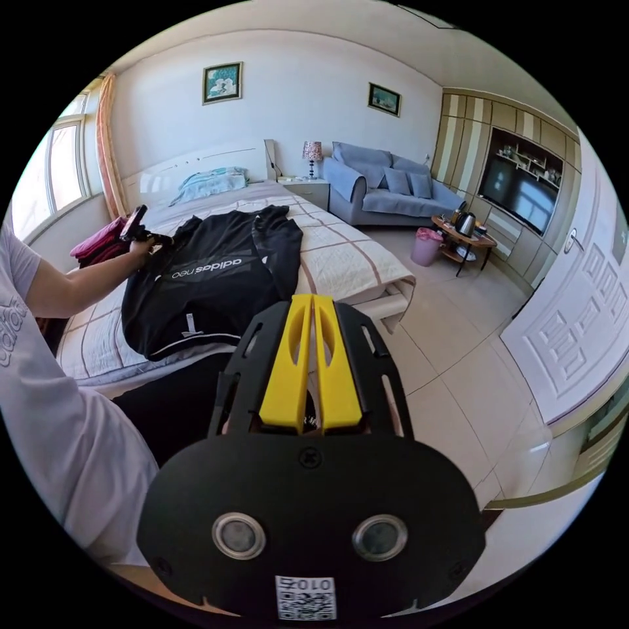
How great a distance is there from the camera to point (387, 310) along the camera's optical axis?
56.2 centimetres

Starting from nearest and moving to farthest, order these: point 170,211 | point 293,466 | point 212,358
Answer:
point 293,466 → point 212,358 → point 170,211

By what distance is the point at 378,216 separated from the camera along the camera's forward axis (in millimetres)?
1852

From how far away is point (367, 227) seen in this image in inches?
82.60

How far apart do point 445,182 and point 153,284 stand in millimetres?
4030

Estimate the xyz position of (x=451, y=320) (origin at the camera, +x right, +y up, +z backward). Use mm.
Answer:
(1033, 12, -1173)

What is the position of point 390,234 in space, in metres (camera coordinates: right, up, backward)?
(0.933, 1.090, -2.034)

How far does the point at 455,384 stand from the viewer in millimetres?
850

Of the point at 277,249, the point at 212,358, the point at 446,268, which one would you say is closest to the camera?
the point at 212,358

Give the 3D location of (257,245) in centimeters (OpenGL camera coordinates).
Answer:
(-17.8, 23.2, -51.6)

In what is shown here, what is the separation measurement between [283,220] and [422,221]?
93.28 inches

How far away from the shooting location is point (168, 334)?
341 millimetres

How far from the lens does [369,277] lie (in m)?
0.468

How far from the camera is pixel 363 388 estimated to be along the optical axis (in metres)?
0.068

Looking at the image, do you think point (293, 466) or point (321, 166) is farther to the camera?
point (321, 166)

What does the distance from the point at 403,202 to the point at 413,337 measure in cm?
169.4

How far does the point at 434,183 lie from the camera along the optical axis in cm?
222.4

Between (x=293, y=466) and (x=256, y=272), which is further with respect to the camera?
(x=256, y=272)

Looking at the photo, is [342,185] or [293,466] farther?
[342,185]

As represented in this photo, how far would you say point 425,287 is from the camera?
139.8 cm

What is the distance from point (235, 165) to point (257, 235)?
2015 millimetres

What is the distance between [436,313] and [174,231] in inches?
69.77

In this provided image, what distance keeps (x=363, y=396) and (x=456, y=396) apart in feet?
3.737
